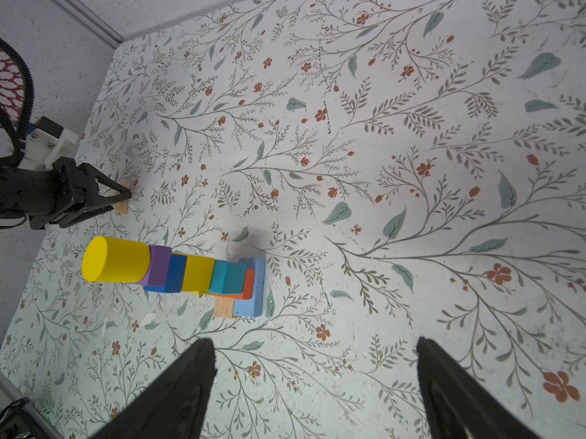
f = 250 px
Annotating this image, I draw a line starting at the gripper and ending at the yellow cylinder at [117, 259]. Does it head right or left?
left
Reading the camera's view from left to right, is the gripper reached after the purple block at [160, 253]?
yes
